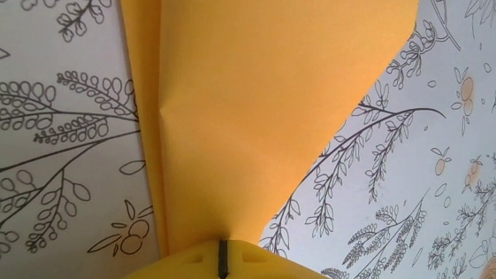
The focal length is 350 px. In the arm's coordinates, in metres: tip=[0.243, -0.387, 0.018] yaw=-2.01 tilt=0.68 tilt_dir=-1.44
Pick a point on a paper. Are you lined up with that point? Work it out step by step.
Paper: at (285, 50)
Spot straight below the gripper: (216, 252)
Offset right in the image ≈ 0.008 m
Offset up in the image ≈ 0.053 m
Image right, in the arm's axes = (cos(yaw), sin(yaw)) = (cos(-2.01), sin(-2.01)) = (-0.425, -0.905)
Image up, in the arm's axes = (-sin(yaw), cos(yaw)) = (0.905, -0.425)
Move = offset right × image right + offset up × image up = 0.008 × (-0.425, -0.905) + 0.053 × (0.905, -0.425) = (0.045, -0.030) m
Target = tip + move = (0.243, -0.387) + (0.045, -0.030) = (0.288, -0.417) m
Length of the move = √(0.045² + (-0.030)²) = 0.054 m
Lined up (within 0.02 m)? 0.054 ≥ 0.02, so no
